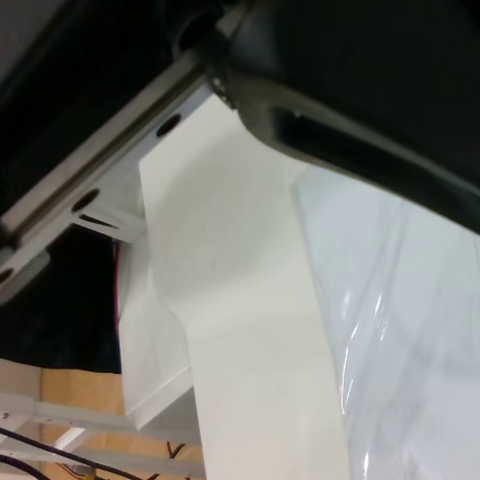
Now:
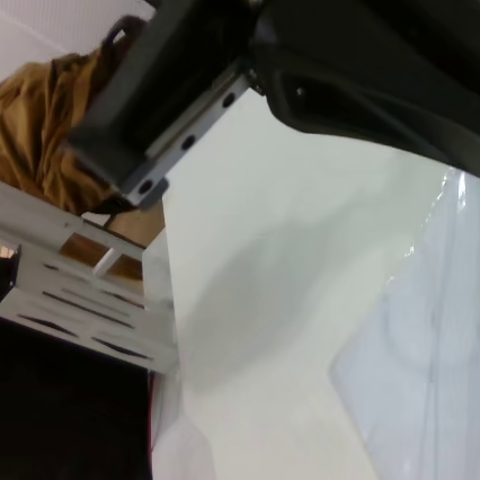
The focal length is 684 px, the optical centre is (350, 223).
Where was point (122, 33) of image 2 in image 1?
out of view
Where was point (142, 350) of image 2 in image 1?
[107, 219]
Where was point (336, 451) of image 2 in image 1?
[329, 347]
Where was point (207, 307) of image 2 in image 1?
[181, 179]
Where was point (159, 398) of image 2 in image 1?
[126, 267]
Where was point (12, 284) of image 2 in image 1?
out of view
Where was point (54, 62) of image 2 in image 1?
out of view
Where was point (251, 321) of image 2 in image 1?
[232, 198]
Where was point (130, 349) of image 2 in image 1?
[94, 217]
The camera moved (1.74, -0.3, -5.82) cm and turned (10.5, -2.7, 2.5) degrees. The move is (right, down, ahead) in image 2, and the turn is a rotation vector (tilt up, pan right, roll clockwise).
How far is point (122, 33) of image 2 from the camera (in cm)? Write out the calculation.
Match in image 1: out of view, so can't triangulate
Depth: about 204.4 cm
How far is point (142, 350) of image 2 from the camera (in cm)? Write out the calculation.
Match in image 1: (107, 219)
Lens distortion: small
With the camera's turn undone = (107, 219) rotated by (-10.5, 2.7, -2.5) degrees = (142, 355)
Shift in y = 355 - 350 = 5 px, too small to triangulate
Depth: about 110.6 cm
